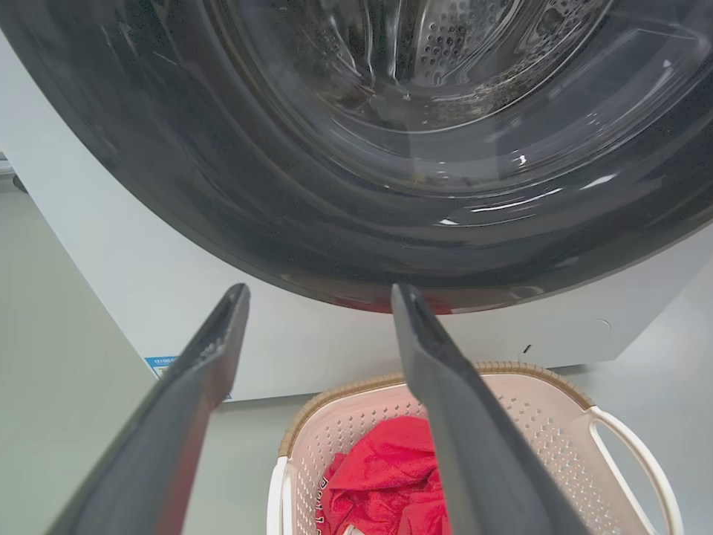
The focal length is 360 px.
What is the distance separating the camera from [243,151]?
20.7 cm

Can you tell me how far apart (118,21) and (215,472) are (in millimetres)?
454

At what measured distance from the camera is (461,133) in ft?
0.854

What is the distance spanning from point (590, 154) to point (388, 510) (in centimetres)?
33.1

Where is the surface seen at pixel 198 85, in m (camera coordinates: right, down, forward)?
(-0.080, -0.093, 0.180)

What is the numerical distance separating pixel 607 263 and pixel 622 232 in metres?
0.027

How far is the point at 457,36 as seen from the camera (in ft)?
0.748

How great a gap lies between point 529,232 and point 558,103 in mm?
89

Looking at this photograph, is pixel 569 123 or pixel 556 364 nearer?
pixel 569 123

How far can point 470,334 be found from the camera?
1.322 ft

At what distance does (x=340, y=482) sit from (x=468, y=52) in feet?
1.210

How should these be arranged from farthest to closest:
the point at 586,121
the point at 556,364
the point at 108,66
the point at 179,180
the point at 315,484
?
the point at 556,364
the point at 315,484
the point at 586,121
the point at 179,180
the point at 108,66

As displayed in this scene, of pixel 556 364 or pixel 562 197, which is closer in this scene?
pixel 562 197

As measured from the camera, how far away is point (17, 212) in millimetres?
725

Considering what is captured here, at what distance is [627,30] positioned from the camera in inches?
9.29

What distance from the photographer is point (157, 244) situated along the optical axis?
0.262m

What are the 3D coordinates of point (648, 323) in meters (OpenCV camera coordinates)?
(0.338, 0.066, 0.441)

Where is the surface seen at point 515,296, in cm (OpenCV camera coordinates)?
(13.1, 2.5, 31.2)

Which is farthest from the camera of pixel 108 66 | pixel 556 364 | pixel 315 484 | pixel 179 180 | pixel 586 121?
pixel 556 364

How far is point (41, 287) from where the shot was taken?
0.591 metres

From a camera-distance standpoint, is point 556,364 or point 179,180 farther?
point 556,364

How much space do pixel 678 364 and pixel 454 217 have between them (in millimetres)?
613

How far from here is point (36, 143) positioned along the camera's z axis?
0.198 m
